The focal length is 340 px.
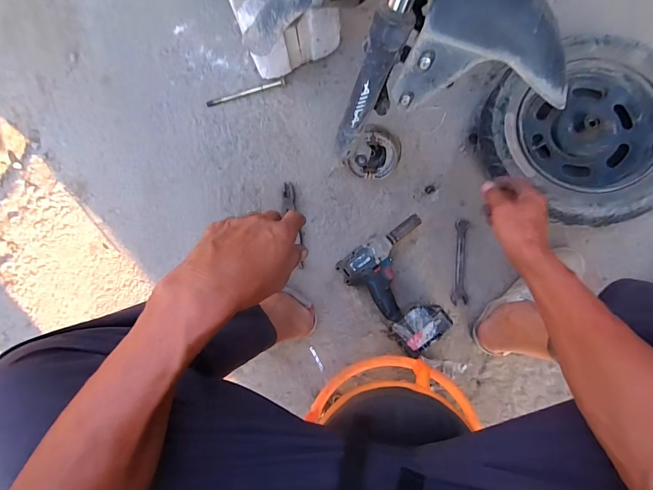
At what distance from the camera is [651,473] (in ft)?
0.880

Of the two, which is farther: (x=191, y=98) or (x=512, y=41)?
(x=191, y=98)

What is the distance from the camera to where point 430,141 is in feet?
2.521

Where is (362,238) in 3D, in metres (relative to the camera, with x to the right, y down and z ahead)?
(0.081, -0.015, 0.763)

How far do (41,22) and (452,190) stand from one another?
1.127 m

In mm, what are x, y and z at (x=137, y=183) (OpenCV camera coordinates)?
(-454, -147, 816)

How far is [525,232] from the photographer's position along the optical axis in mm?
434

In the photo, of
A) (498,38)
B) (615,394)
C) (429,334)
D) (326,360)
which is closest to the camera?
(615,394)

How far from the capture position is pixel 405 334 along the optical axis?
0.663m

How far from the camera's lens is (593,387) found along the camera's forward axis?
12.73 inches

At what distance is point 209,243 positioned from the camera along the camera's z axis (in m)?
0.292

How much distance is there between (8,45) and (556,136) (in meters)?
1.341

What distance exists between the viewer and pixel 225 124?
0.809 meters

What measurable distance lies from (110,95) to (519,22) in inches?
35.79

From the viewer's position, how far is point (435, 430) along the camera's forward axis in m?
0.476

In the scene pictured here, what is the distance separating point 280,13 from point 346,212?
1.371ft

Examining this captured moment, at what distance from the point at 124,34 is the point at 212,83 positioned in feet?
0.907

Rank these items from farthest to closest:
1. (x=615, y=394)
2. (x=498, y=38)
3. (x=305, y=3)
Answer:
(x=305, y=3) → (x=498, y=38) → (x=615, y=394)

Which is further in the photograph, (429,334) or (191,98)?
(191,98)

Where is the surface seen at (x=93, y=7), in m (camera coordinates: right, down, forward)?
(-0.596, -0.609, 0.870)

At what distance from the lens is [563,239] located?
0.718m

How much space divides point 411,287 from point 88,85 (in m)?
0.940

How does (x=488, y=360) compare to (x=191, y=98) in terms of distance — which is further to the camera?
(x=191, y=98)
